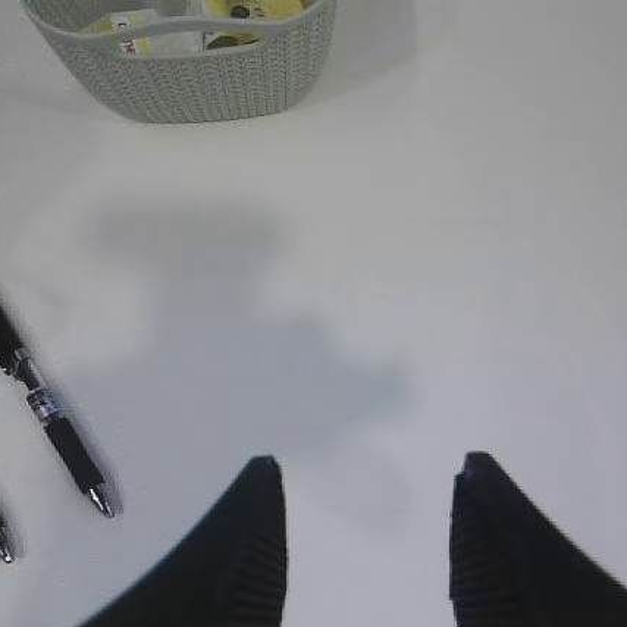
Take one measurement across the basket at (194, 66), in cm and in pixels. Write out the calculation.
Real size ≈ 13.0 cm
Edge pixels: (62, 61), (325, 61)
Apparent size = 325 - 62 = 263 px
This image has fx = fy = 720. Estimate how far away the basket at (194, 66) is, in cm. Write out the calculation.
Distance from the camera = focal length · real size / apparent size = 720 · 13.0 / 263 = 35.6 cm
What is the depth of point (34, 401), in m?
0.35
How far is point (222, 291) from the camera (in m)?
0.39
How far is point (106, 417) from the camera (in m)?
0.36
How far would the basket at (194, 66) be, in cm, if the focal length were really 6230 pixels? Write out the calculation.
Distance from the camera = focal length · real size / apparent size = 6230 · 13.0 / 263 = 307.9 cm
